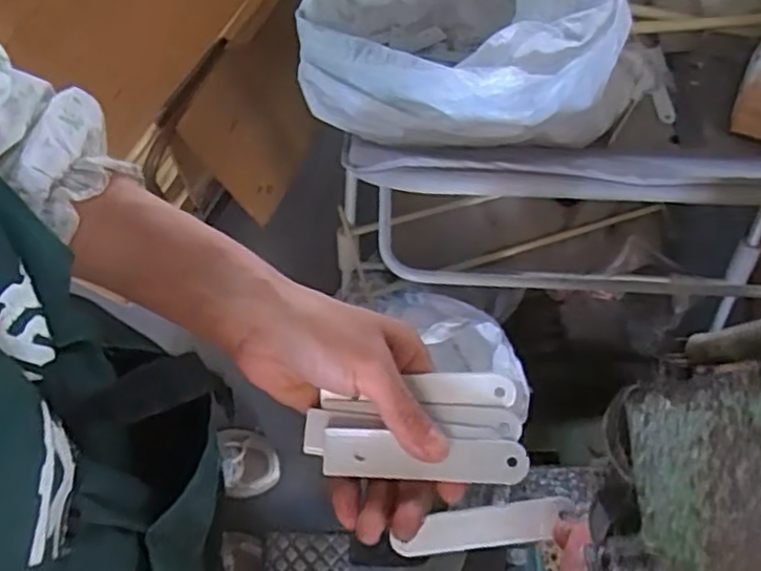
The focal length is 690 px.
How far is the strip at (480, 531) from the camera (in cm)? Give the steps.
Endpoints: (390, 537), (568, 512)
True span ≈ 8.6 cm
Apparent span = √((568 − 390)² + (537 − 512)²) = 180 px
Depth = focal length × true span ÷ apparent span = 690 × 8.6 ÷ 180 = 33.0 cm
